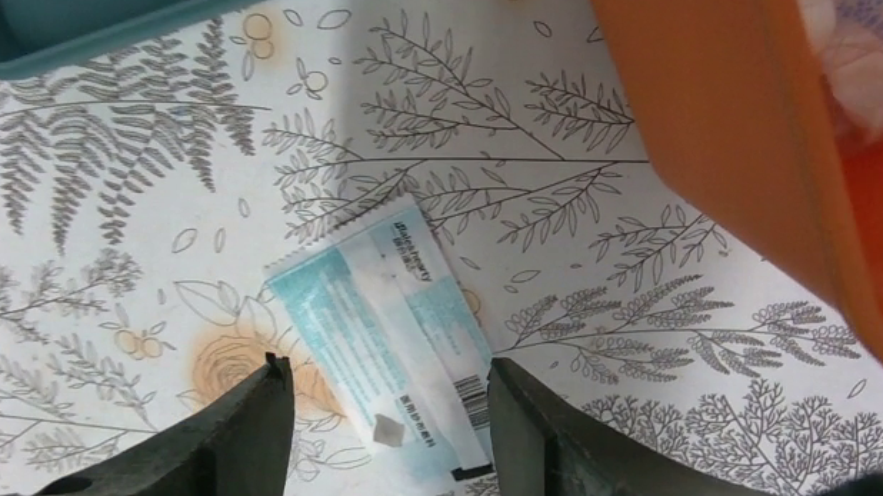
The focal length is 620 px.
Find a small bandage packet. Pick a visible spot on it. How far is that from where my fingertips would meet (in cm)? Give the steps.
Where the fingertips would meet: pixel (389, 370), depth ≈ 14.9 cm
Small bandage packet: pixel (363, 286), depth ≈ 20.9 cm
Forward = object depth - fingertip depth = 20.9 - 14.9 = 6.0 cm
Right of the fingertips ≈ -0.9 cm
Down from the fingertips ≈ -2.1 cm
Distance = sqrt(forward^2 + right^2 + down^2) = sqrt(6.0^2 + (-0.9)^2 + (-2.1)^2) = 6.4 cm
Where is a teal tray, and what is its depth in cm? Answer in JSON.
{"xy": [36, 7], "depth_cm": 19.9}
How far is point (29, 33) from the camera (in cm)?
20.1
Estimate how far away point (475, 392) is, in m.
0.215
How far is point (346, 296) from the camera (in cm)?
21.1
